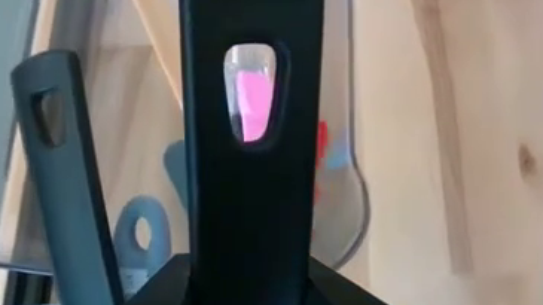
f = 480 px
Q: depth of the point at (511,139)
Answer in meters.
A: Somewhere near 0.309 m.
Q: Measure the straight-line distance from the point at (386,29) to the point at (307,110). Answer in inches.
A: My estimate is 10.7 in.
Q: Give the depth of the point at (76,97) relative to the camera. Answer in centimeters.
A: 15.0 cm from the camera.
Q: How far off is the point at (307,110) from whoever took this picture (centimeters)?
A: Somewhere near 8.6 cm.
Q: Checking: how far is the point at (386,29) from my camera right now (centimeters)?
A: Looks like 33.9 cm.
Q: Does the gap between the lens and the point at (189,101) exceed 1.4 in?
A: Yep.
